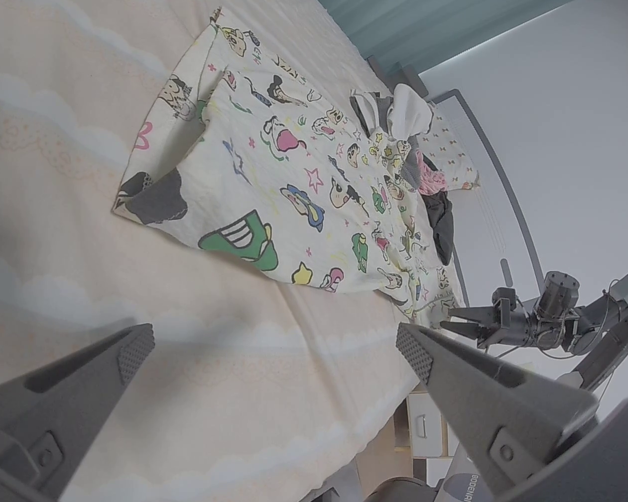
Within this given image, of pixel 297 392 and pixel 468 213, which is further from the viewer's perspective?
pixel 468 213

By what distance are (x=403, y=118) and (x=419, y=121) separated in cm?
6.5

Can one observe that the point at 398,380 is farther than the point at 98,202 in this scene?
Yes

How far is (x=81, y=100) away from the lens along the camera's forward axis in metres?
0.082

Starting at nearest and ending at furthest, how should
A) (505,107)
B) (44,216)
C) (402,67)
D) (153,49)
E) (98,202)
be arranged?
1. (44,216)
2. (98,202)
3. (153,49)
4. (505,107)
5. (402,67)

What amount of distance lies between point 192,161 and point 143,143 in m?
0.052

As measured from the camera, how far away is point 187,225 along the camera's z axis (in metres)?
0.105

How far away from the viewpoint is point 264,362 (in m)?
0.153

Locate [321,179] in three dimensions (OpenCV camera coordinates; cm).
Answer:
(0.8, -6.9, 24.5)

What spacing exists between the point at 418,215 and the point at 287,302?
68.9 centimetres

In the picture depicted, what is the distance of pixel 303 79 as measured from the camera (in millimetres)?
303

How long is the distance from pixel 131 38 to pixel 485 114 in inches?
75.97

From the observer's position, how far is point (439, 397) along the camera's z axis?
79 millimetres

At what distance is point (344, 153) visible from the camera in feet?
1.214

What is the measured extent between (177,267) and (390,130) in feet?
1.912

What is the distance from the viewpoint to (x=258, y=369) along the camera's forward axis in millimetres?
148

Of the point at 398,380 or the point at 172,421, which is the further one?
the point at 398,380

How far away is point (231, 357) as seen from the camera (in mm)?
134

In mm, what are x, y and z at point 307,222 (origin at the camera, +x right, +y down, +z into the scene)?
(-5, -21, 193)

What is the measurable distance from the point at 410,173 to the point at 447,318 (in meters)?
0.356

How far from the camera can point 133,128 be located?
0.108 m

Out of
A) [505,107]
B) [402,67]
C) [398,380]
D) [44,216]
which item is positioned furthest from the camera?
[402,67]

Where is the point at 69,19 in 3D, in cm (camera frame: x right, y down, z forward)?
(-14.3, -13.2, 7.0)
